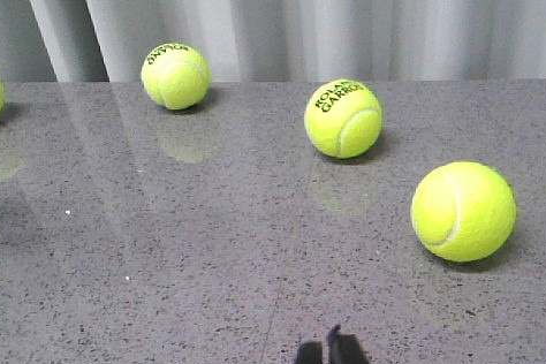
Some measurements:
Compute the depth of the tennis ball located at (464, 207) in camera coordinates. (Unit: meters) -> 0.349 m
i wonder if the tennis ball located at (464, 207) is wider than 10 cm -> nope
